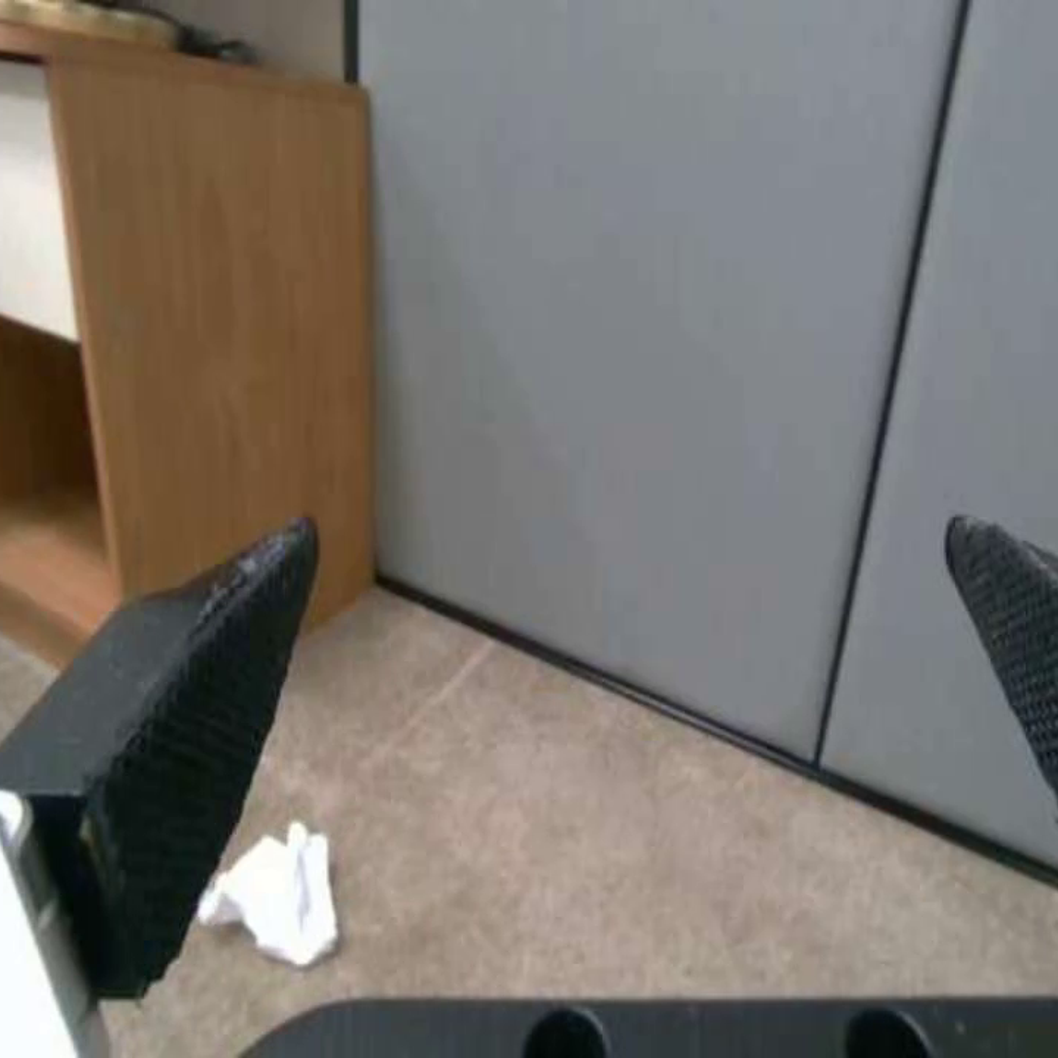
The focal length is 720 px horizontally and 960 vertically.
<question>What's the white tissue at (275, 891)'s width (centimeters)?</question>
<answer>approximately 8.8cm</answer>
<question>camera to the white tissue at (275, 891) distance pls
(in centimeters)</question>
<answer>approximately 55.3cm</answer>
